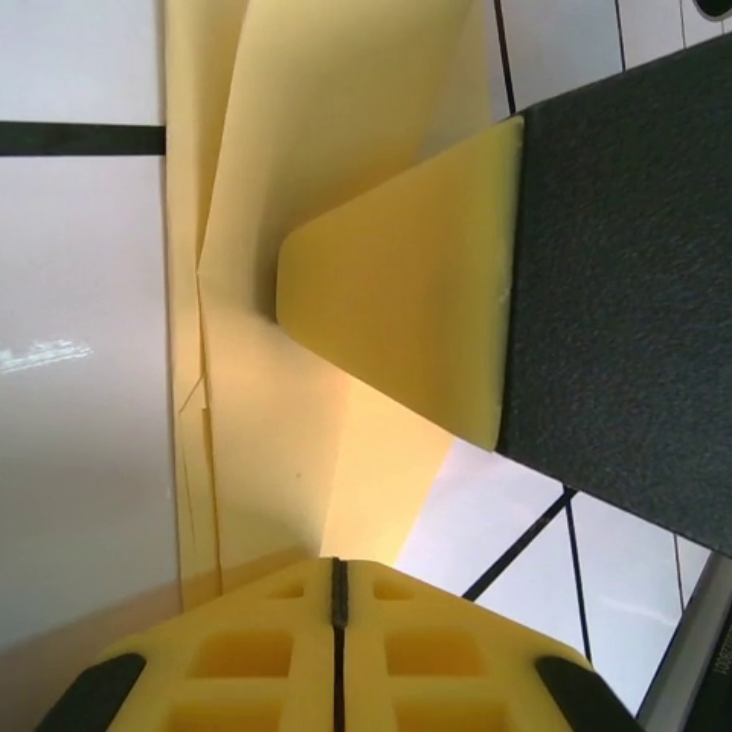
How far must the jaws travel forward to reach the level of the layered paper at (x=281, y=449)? Around 0.5 inches
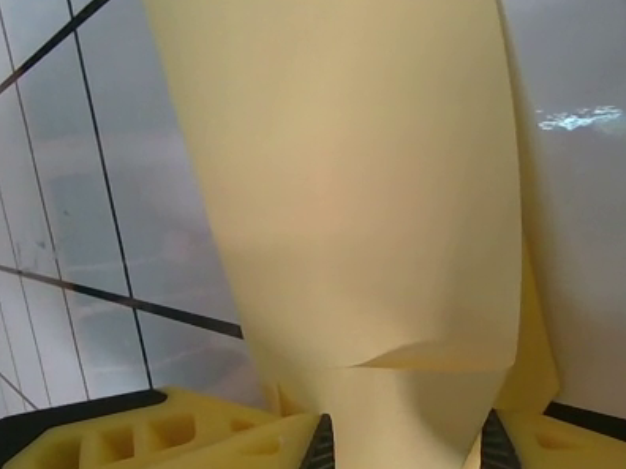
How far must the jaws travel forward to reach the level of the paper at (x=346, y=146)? Around 1.5 inches
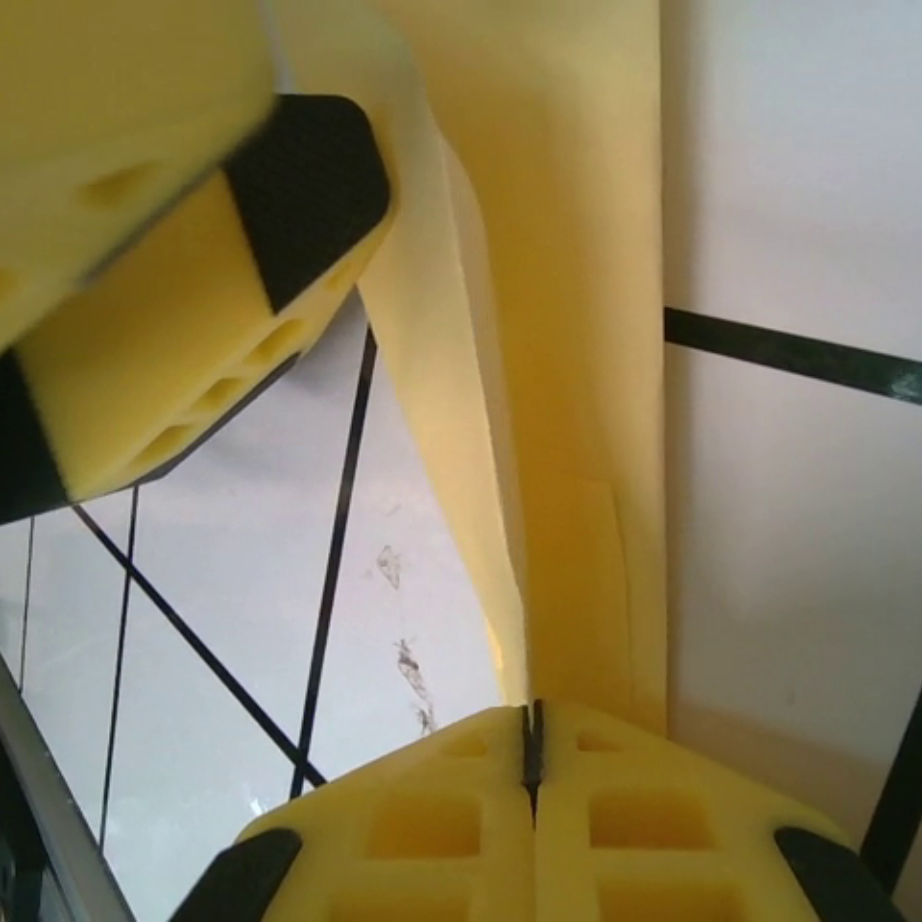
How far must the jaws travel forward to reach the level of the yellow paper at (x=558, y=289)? Around 1.1 inches
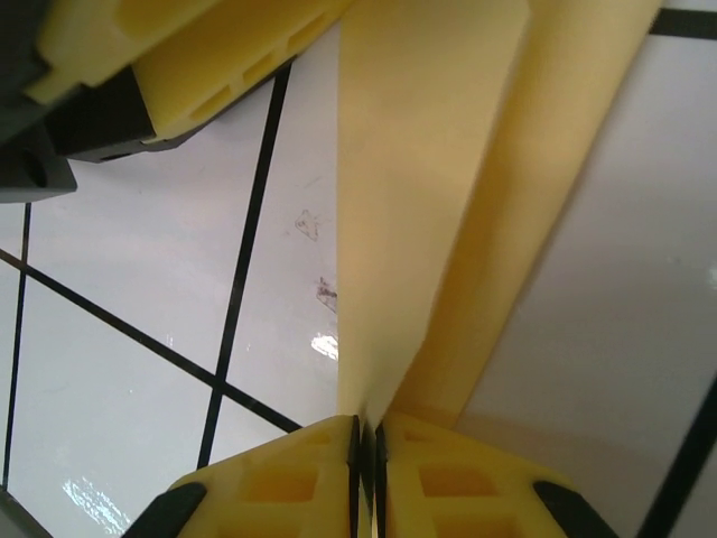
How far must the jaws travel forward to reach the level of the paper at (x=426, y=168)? Around 0.7 inches
